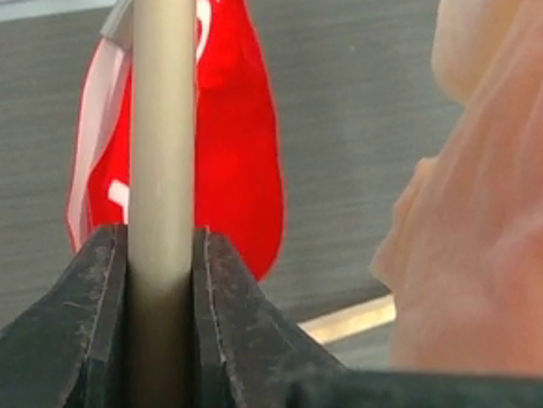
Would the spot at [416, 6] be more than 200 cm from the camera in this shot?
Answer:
No
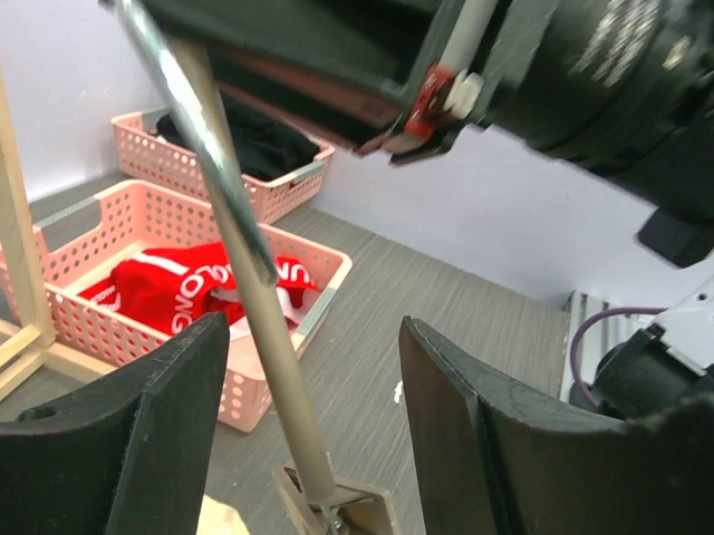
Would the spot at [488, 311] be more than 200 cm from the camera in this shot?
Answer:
No
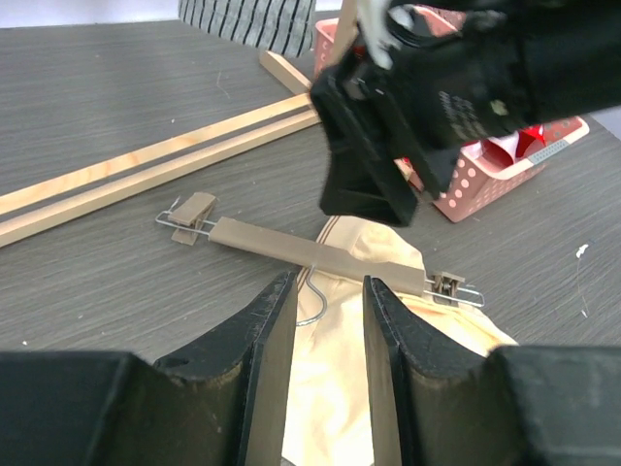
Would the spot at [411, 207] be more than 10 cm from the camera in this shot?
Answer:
Yes
